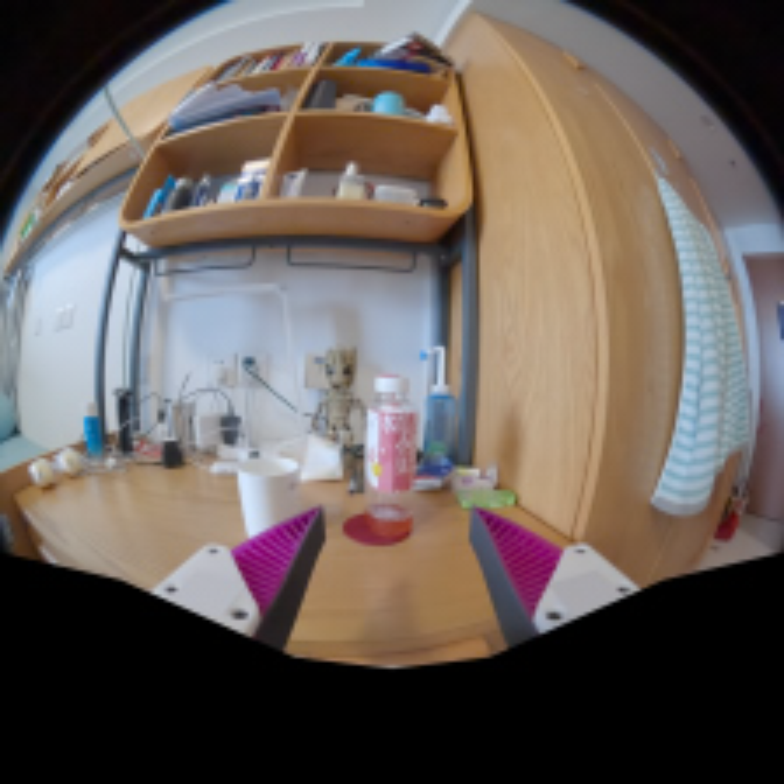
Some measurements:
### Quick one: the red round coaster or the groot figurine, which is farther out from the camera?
The groot figurine

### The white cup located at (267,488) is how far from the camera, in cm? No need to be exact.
29 centimeters

